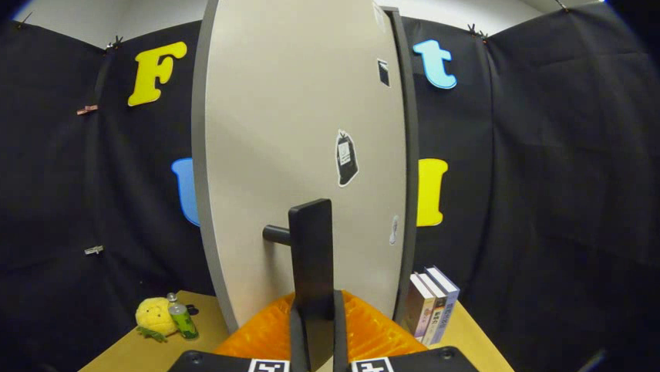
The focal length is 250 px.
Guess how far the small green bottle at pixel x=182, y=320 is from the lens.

516 millimeters

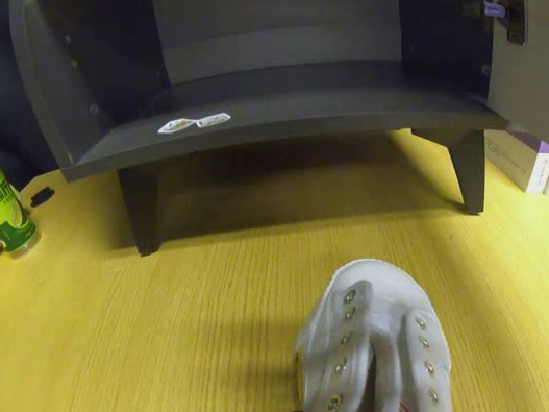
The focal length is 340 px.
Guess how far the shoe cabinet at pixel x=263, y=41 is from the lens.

448 millimeters

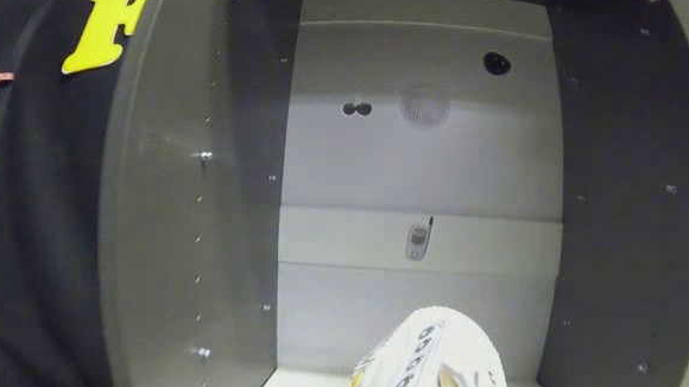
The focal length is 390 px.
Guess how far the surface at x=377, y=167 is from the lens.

467 millimeters

